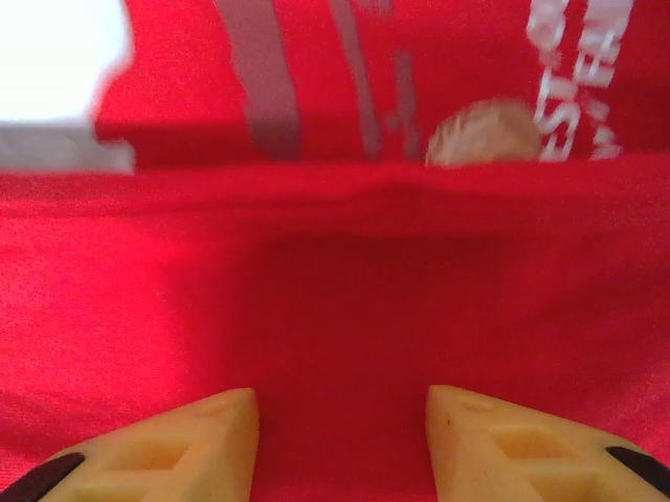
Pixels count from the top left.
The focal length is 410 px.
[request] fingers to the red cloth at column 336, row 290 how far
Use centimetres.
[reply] approx. 2.7 centimeters
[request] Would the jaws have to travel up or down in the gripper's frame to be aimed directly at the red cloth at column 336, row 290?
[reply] up
